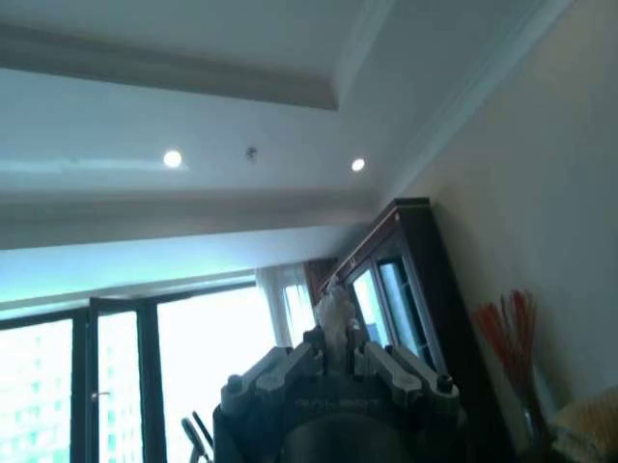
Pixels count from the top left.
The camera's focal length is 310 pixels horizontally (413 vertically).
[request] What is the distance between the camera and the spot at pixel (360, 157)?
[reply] approximately 113.6 in
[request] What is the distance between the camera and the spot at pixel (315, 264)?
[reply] approximately 157.7 in
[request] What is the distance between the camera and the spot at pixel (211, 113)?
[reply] approximately 78.4 in
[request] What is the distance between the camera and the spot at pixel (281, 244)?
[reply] approximately 126.7 in
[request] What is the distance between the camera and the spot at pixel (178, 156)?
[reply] approximately 86.6 in
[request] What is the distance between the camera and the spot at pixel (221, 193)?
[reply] approximately 104.9 in
